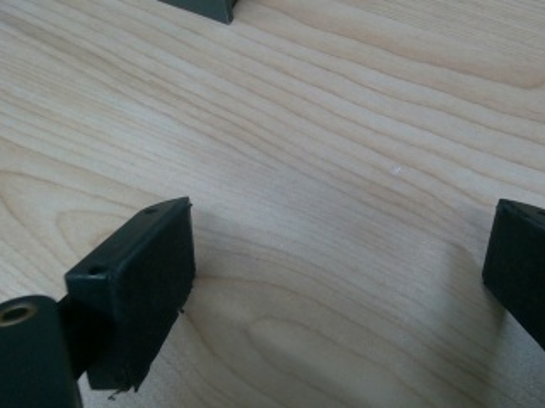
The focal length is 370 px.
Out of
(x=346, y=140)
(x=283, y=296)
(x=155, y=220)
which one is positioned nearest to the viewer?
(x=155, y=220)

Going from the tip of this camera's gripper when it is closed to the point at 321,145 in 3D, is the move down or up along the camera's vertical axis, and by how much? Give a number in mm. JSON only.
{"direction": "up", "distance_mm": 28}

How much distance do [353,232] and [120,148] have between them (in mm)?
82

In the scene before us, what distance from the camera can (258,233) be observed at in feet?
0.360

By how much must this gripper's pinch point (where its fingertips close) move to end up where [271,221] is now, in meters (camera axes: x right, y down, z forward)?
(-0.018, -0.003, 0.000)

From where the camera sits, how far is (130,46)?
0.152 m

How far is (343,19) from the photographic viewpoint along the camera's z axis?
15.1 cm

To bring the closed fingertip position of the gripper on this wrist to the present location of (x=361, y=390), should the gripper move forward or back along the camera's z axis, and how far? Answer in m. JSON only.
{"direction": "back", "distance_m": 0.023}

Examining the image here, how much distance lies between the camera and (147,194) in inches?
4.69

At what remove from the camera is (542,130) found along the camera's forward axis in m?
0.119

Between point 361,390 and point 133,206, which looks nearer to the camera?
point 361,390

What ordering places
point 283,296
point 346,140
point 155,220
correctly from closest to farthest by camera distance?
1. point 155,220
2. point 283,296
3. point 346,140

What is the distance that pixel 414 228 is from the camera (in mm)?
106

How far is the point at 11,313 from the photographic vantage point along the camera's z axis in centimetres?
6.1

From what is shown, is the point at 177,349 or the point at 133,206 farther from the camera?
the point at 133,206

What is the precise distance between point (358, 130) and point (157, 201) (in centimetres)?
7.0

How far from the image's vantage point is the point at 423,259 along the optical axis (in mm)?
102

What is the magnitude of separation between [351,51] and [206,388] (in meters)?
0.125

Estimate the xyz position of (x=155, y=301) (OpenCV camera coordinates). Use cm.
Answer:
(-2.3, 1.9, 7.4)

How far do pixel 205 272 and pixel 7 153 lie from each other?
0.271 feet

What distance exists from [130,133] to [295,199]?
2.47 inches

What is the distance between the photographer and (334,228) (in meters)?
0.108

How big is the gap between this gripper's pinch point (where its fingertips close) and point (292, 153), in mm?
30

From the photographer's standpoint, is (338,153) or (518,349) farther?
(338,153)

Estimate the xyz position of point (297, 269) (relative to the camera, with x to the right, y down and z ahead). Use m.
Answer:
(0.007, 0.018, 0.104)

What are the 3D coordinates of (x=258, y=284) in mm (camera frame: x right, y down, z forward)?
(-4, 22, 103)

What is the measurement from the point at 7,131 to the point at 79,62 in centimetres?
3.8
